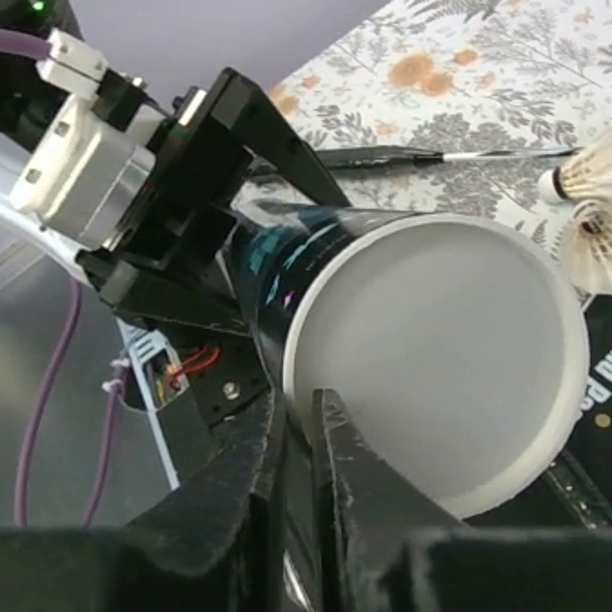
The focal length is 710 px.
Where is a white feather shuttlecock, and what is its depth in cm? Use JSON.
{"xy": [611, 244], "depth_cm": 47.3}
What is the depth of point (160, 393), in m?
0.636
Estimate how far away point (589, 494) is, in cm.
40.4
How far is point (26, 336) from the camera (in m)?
0.767
